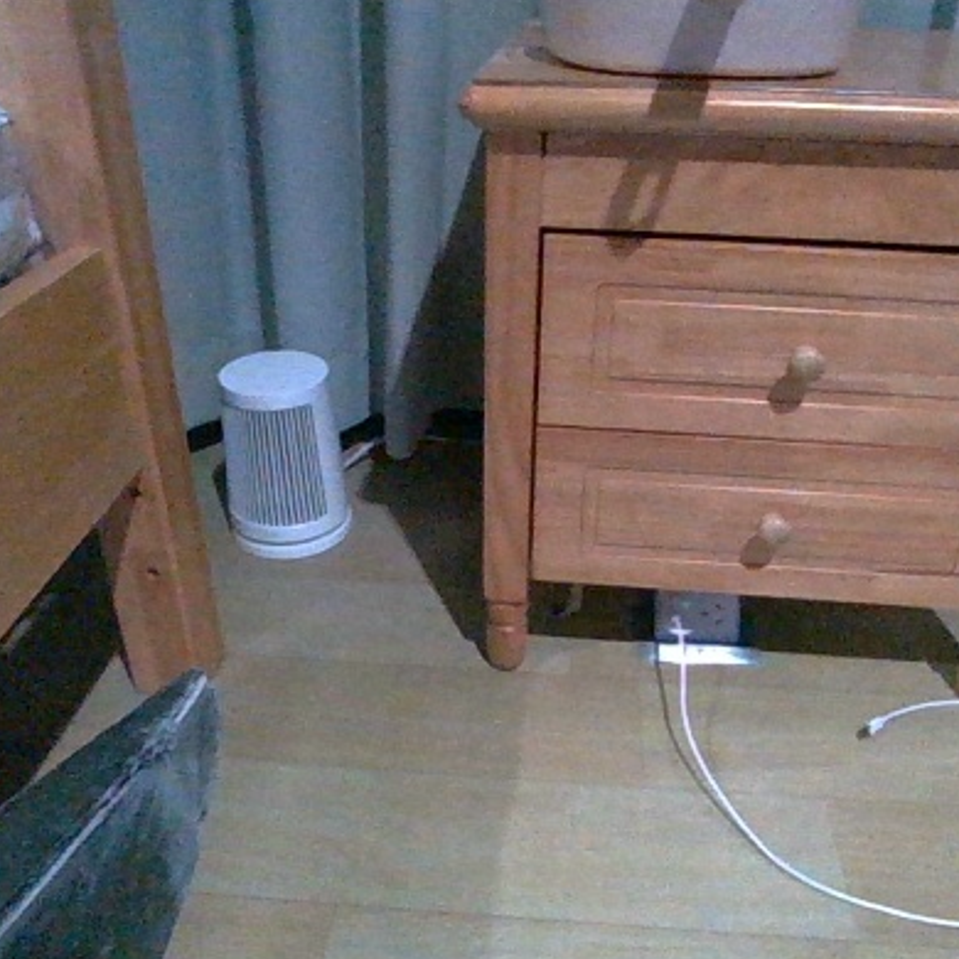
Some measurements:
1. Give the true size of the small white cylinder at 288,507 along its longest axis. In cm, please. Number only.
19.9
2. For a 7 cm opening, is the small white cylinder at 288,507 narrow enough? (Y/N)
N.
3. What is the distance between the camera and the small white cylinder at 288,507? In cm, please. Number only.
94.5
